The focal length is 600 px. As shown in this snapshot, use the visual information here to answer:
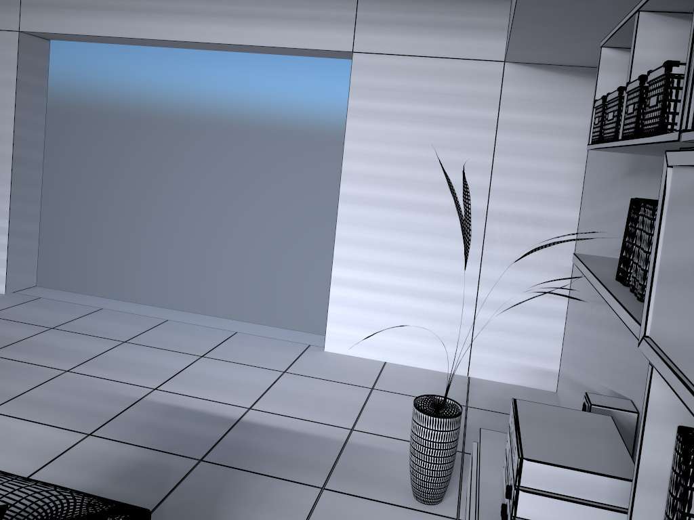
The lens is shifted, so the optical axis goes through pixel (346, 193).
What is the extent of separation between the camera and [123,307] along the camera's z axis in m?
5.07

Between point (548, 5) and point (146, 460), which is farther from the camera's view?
point (146, 460)

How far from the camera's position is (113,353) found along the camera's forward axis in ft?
13.3

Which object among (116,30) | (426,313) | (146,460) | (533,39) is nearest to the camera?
(146,460)

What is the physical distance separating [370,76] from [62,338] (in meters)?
2.87

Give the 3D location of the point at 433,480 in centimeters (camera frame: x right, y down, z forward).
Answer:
(37, 124, 259)

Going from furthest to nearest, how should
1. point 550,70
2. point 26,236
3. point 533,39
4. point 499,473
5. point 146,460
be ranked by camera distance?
point 26,236 → point 550,70 → point 533,39 → point 146,460 → point 499,473

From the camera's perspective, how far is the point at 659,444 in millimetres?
1207

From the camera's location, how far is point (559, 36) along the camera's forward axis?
123 inches

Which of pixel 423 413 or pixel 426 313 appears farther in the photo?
pixel 426 313

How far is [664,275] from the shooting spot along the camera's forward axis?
44.5 inches

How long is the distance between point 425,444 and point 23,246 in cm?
420

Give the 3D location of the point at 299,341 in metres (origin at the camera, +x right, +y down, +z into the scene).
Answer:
(-0.37, 1.15, 4.65)

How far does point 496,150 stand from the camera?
162 inches

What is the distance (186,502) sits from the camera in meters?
2.50

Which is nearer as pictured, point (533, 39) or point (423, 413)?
point (423, 413)

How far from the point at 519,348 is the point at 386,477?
66.4 inches

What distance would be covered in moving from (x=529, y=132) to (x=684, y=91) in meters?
2.93

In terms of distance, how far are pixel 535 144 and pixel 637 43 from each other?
2396mm

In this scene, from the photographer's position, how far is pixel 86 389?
3.46m

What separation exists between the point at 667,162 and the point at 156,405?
9.96 feet

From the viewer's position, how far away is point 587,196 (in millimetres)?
3820

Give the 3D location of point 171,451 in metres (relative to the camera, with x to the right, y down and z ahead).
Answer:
(-0.85, 1.25, 2.88)
